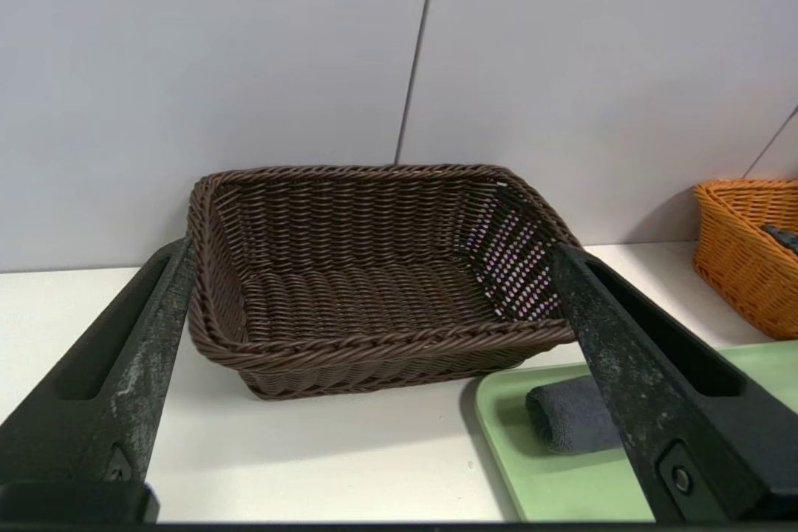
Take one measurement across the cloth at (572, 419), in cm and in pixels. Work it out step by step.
Physical size ~ 4.9 cm
Edge pixels: (562, 381), (581, 454)
Size in pixels = sqrt((581 - 562)**2 + (454 - 381)**2) = 75 px
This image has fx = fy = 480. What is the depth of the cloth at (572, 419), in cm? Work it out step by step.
Distance from the camera = focal length * physical size / size in pixels = 480 * 4.9 / 75 = 31.4 cm
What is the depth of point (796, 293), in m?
0.417
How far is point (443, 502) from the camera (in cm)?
31.6
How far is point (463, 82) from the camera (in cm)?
39.2
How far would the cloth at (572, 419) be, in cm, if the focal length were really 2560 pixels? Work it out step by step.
Distance from the camera = focal length * physical size / size in pixels = 2560 * 4.9 / 75 = 167.3 cm
